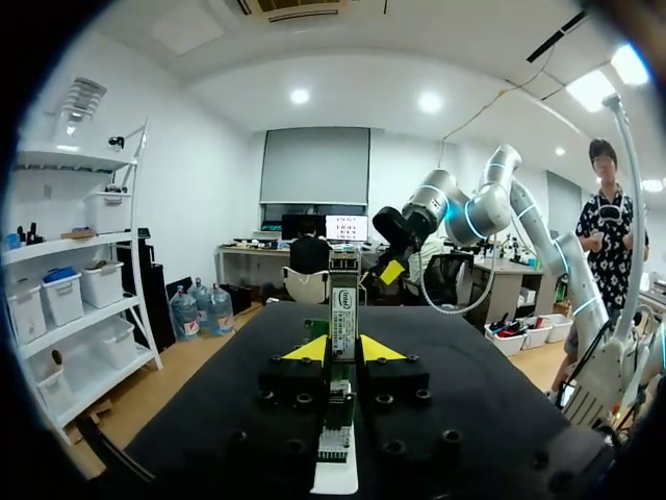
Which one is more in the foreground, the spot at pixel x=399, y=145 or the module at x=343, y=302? module at x=343, y=302
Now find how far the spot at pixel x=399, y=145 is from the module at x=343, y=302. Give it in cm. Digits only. 342.3
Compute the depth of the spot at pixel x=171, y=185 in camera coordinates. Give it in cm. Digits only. 162.1
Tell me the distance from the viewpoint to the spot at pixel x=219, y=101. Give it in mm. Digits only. 1783
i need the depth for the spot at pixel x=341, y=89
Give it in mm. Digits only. 1834
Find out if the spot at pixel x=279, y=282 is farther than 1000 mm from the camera yes
